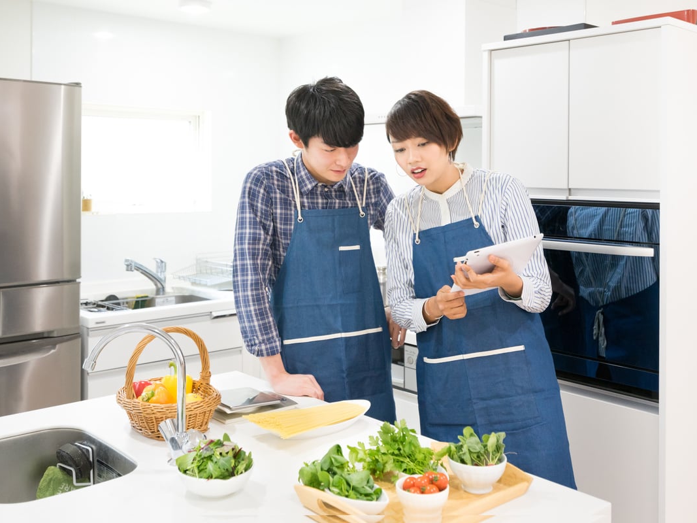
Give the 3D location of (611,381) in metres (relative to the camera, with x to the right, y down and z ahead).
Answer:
(0.84, 0.38, 2.31)

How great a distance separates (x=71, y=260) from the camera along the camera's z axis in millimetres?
2998

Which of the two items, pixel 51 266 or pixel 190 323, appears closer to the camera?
pixel 51 266

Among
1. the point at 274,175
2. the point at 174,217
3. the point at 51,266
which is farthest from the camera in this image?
the point at 174,217

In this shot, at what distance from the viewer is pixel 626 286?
2222 millimetres

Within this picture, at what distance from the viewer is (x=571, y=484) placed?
6.23ft

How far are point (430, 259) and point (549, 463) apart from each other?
2.02 feet

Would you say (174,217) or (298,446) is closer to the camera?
(298,446)

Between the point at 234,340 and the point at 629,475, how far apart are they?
2.13 metres

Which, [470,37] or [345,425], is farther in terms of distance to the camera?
[470,37]

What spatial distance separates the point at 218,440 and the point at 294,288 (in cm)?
73

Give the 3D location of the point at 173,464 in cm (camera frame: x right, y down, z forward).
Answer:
(-35, 40, 143)

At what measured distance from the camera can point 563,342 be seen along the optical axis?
2.44 meters

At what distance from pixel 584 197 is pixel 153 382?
147cm

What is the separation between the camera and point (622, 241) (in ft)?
7.30

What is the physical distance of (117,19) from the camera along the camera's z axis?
3.83 m

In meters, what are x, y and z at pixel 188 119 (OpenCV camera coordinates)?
(-0.98, -0.87, 4.38)

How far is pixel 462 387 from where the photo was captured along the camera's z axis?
6.31 ft

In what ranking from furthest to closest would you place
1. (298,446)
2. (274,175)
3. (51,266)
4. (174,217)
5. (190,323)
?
(174,217), (190,323), (51,266), (274,175), (298,446)

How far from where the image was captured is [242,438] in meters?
1.58

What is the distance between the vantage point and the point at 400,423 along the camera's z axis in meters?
1.33

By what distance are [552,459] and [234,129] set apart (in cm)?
314

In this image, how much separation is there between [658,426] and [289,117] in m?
1.42
